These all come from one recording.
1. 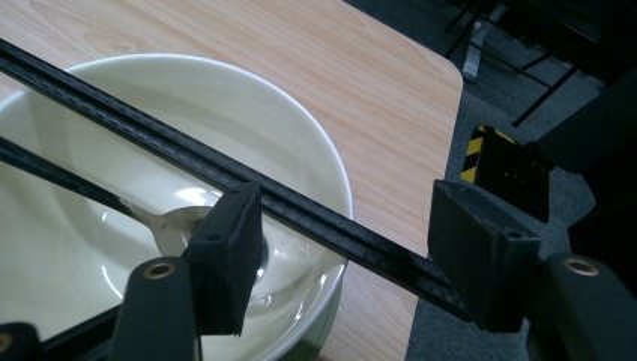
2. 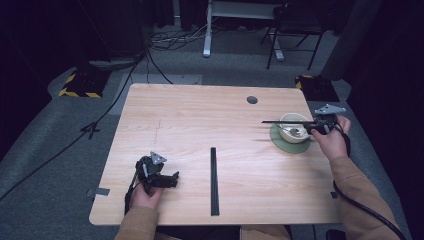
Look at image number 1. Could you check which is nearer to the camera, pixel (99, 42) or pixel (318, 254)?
pixel (318, 254)
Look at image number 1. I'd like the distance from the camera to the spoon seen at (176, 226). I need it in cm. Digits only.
14
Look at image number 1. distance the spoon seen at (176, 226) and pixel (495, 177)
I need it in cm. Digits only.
131
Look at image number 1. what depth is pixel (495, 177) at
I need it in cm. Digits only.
123
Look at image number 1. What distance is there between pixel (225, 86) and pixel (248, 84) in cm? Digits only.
1
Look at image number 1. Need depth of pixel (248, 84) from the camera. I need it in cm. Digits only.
14
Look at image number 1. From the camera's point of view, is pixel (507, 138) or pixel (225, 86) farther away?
pixel (507, 138)
